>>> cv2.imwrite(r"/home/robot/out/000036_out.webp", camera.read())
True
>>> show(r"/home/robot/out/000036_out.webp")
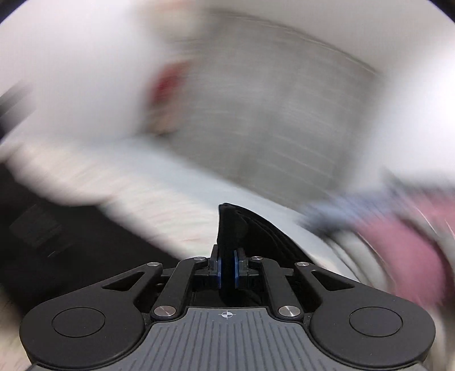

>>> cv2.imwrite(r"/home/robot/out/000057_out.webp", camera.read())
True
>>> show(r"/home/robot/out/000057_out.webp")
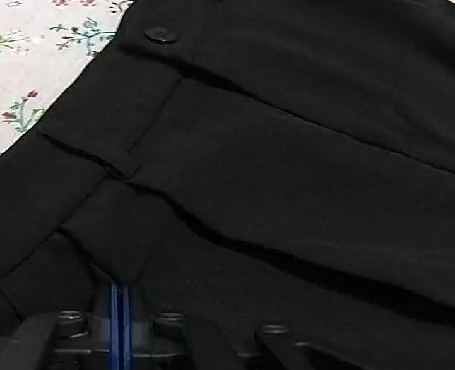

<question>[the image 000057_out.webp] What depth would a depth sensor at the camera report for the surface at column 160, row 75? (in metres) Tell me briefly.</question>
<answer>Roughly 0.22 metres from the viewpoint.</answer>
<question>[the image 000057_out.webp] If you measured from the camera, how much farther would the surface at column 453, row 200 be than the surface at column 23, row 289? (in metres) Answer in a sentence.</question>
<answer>My estimate is 0.07 metres.</answer>
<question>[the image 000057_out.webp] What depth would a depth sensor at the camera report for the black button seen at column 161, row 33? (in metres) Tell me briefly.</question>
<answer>0.23 metres, roughly.</answer>
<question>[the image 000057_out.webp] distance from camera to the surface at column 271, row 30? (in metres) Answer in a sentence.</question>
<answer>The camera is 0.25 metres from the surface at column 271, row 30.</answer>
